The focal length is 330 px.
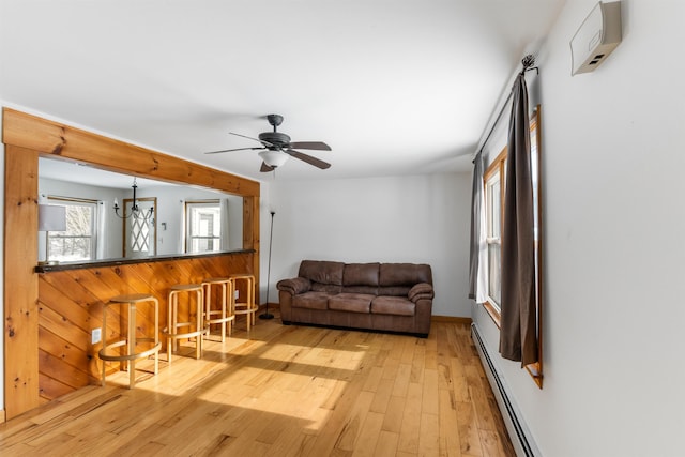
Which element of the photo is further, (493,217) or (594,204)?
(493,217)

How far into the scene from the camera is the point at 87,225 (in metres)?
6.44

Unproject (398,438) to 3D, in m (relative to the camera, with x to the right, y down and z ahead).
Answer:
(0.38, 1.41, 2.21)

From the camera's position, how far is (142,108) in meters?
2.49

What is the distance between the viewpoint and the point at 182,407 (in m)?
2.59

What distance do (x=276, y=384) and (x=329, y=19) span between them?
9.33ft

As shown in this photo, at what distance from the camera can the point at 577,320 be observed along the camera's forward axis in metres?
1.31

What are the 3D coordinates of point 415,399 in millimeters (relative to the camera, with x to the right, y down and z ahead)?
(606, 1415, 2719)

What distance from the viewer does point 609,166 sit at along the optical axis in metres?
1.08

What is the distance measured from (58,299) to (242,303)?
258 centimetres

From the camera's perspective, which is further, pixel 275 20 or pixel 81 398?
pixel 81 398

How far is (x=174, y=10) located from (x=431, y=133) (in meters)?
2.35

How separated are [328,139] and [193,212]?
4.28 m

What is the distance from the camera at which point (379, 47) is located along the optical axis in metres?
1.69

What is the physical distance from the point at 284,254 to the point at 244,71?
4.31 m

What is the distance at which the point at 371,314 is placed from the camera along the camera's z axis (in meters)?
4.54

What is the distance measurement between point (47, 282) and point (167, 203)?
4245mm

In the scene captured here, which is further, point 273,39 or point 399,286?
point 399,286

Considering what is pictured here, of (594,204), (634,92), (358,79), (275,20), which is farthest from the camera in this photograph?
(358,79)

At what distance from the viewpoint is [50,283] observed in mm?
2705

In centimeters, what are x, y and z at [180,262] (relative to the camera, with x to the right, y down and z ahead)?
(-202, 43, 411)

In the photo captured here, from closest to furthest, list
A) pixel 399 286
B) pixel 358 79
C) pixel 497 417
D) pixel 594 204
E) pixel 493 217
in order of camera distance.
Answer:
pixel 594 204, pixel 358 79, pixel 497 417, pixel 493 217, pixel 399 286

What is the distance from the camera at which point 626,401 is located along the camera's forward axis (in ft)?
3.26
